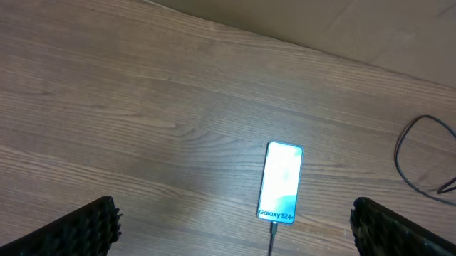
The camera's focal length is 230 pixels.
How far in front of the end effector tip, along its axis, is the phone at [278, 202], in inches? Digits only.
11.1

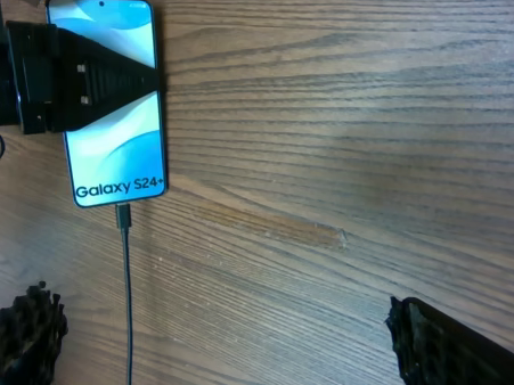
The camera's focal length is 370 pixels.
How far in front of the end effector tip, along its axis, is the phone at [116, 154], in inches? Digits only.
8.1

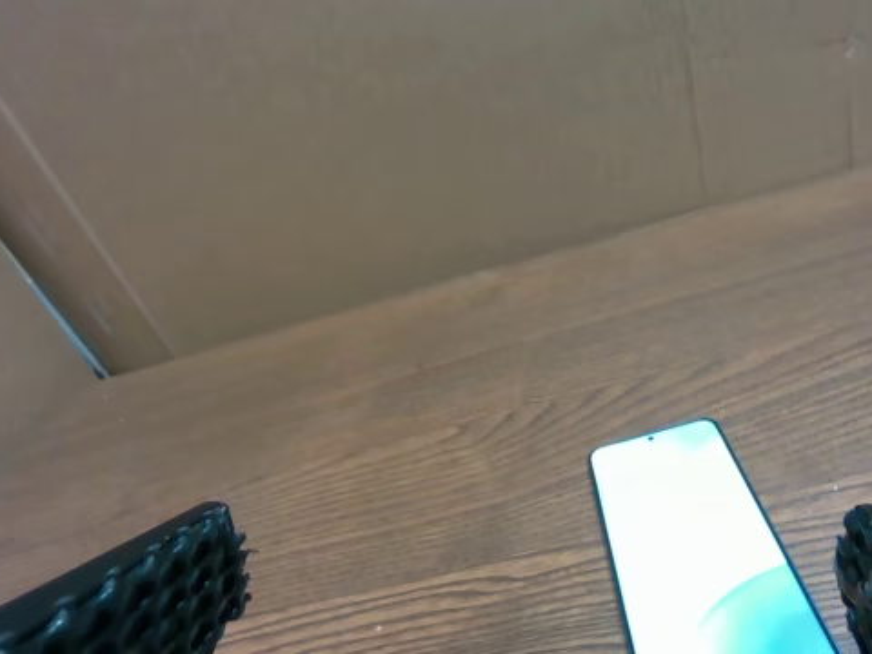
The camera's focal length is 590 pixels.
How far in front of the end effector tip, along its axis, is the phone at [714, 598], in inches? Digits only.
4.1

